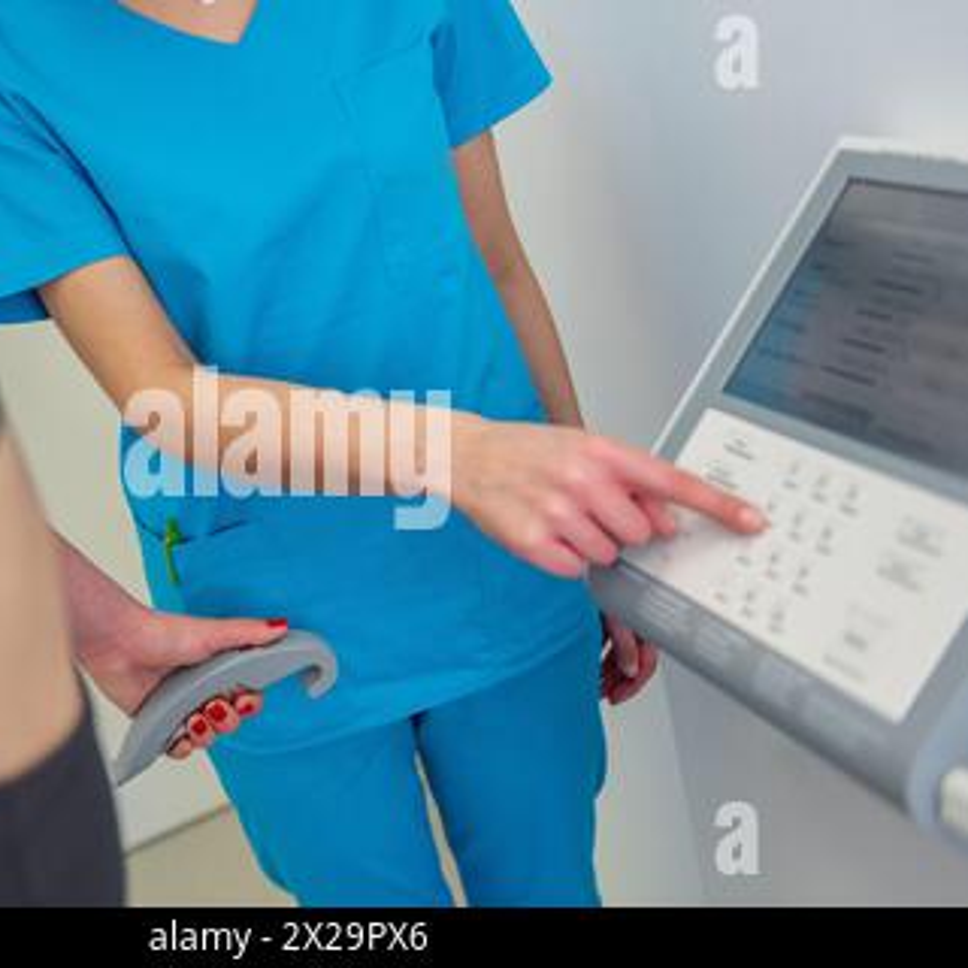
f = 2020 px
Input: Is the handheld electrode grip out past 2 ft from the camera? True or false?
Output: True
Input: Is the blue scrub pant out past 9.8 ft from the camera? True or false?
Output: False
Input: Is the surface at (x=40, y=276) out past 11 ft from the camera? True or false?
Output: False
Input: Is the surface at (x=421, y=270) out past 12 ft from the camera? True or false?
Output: False
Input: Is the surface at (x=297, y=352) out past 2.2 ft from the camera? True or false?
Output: True
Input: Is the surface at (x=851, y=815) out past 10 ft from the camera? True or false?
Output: False
